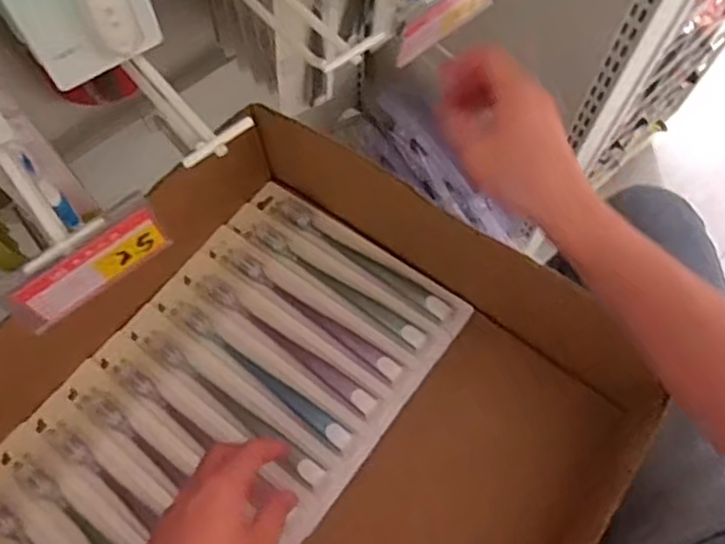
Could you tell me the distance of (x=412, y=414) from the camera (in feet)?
1.784

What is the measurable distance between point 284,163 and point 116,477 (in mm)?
297

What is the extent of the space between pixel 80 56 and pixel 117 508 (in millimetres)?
346

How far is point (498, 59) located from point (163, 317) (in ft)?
1.193

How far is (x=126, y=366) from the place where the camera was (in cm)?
57.5

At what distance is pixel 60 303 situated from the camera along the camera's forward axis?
0.332m

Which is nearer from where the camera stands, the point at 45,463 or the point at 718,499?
the point at 718,499

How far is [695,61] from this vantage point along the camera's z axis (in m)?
0.983

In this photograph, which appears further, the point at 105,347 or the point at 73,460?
the point at 105,347

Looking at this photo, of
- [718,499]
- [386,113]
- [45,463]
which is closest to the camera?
[718,499]

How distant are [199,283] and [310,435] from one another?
17.6cm

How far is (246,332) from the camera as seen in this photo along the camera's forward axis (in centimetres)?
57.8

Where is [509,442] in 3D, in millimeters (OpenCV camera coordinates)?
(113, 130, 526)

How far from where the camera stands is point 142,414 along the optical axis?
0.551 metres

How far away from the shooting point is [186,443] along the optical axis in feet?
1.779

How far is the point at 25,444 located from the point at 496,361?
38.2 cm

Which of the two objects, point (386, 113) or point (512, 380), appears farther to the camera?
point (386, 113)

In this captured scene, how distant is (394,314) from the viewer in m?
0.572

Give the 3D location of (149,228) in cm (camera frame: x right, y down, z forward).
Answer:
(-10.7, -2.2, 33.9)

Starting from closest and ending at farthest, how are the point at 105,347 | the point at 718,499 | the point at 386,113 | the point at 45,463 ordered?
the point at 718,499
the point at 45,463
the point at 105,347
the point at 386,113

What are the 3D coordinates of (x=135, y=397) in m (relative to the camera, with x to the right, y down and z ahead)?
(-0.184, 0.101, 0.558)

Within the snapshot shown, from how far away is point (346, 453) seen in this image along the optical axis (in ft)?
1.740

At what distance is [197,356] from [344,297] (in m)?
0.132
